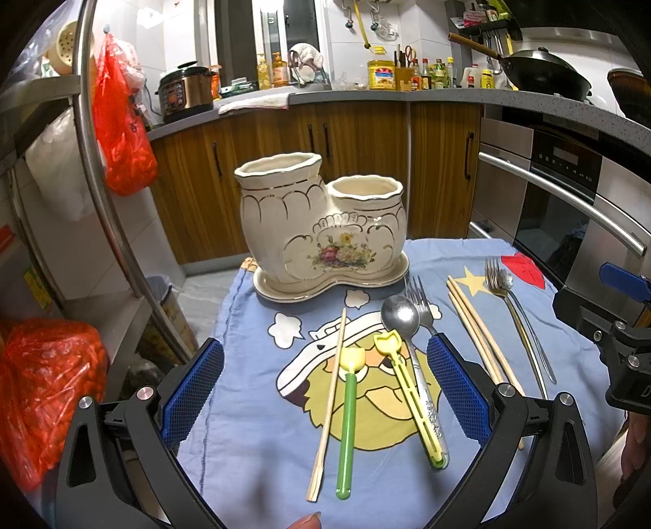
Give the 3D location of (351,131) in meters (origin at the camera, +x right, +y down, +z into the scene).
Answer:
(0.107, -0.585, 0.948)

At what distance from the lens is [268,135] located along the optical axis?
2.984 feet

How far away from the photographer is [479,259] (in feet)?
1.030

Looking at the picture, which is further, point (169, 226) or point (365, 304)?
point (169, 226)

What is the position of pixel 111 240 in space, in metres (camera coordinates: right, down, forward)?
(-0.374, -0.049, 0.315)

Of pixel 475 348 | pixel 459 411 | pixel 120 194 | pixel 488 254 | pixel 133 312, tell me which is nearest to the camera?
pixel 459 411

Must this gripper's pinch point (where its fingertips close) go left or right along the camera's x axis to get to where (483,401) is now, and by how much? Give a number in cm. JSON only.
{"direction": "right", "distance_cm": 5.2}

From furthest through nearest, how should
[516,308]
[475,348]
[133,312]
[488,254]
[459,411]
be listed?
[133,312], [488,254], [516,308], [475,348], [459,411]

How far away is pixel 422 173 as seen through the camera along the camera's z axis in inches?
37.78

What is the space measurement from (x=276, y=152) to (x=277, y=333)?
0.914 m

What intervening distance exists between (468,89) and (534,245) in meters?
0.459

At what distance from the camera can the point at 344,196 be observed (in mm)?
229

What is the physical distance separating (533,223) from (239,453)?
0.690 m

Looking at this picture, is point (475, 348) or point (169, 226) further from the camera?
point (169, 226)

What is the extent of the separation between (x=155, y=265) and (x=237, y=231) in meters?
0.436

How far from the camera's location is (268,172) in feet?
0.632

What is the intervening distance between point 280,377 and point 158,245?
111.5 cm

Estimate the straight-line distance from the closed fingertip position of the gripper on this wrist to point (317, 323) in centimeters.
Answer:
13.3

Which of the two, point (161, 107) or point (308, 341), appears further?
point (161, 107)

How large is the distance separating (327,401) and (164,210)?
119.4 cm

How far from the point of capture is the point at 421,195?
3.323ft

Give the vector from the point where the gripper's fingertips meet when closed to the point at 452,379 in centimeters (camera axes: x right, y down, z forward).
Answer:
(5.0, 0.9, -4.7)

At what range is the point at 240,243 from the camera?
46.56 inches

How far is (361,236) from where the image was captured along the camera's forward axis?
9.42 inches

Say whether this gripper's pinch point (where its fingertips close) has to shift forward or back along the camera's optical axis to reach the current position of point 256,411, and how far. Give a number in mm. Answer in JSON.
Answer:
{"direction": "forward", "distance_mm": 49}

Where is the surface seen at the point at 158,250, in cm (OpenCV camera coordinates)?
(-79.5, -8.7, 99.2)

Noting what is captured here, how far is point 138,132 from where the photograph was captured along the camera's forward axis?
614 millimetres
